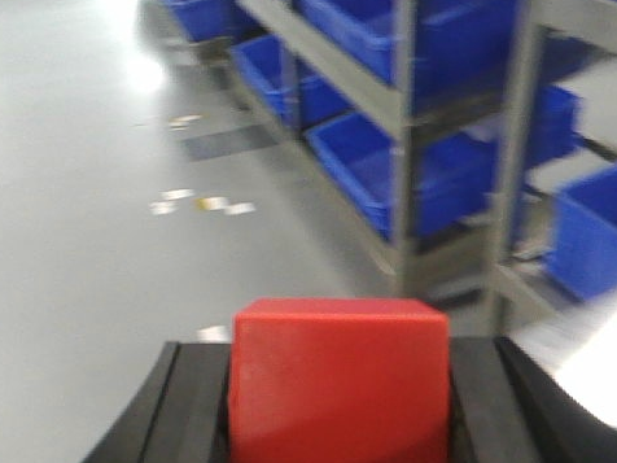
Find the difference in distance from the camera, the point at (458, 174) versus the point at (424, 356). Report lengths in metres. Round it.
1.4 metres
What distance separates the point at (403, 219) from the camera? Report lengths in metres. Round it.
1.4 metres
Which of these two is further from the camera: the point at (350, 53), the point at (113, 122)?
the point at (113, 122)
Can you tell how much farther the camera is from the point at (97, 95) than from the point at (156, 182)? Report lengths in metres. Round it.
0.7 metres
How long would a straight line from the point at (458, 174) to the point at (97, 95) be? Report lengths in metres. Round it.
2.0 metres
